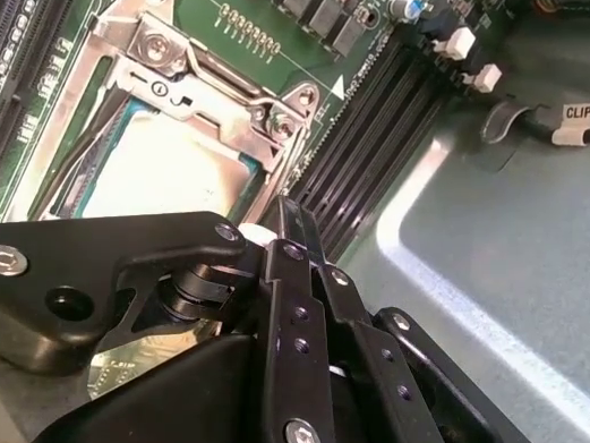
Q: How far does the spot at (x=248, y=378) lie from the point of view of this shot, in centimetres?
A: 7.6 centimeters
Q: How far does the spot at (x=189, y=152) lie from the point of view of this shot, in centimetres?
A: 13.3 centimeters
Q: How far does the spot at (x=569, y=130) lie from the point of view of this shot, in centimetres?
A: 15.0 centimeters
Q: How far does the spot at (x=9, y=90) lie from the point of view of this shot, in centimetres?
A: 11.0 centimeters
Q: How far does the spot at (x=495, y=372) lie from the point of view of this shot, in centimetres?
A: 14.3 centimeters
Q: How far does the spot at (x=482, y=17) lie from the point of view of this shot, in centimetres?
A: 16.9 centimeters
